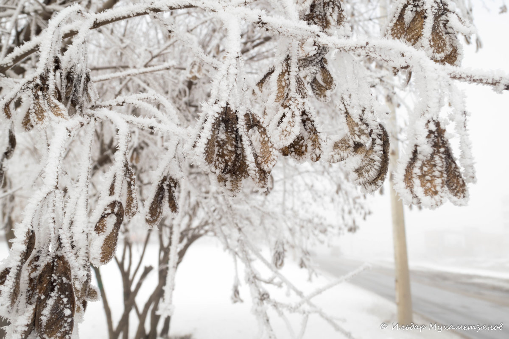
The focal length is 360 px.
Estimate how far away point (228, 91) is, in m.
0.146
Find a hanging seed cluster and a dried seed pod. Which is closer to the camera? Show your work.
Hanging seed cluster: at (115, 212), depth: about 17.6 cm
Dried seed pod: at (434, 171), depth: about 14.3 cm
Comparison: 14.3 < 17.6
Closer: dried seed pod
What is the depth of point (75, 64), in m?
0.182
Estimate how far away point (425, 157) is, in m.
0.144
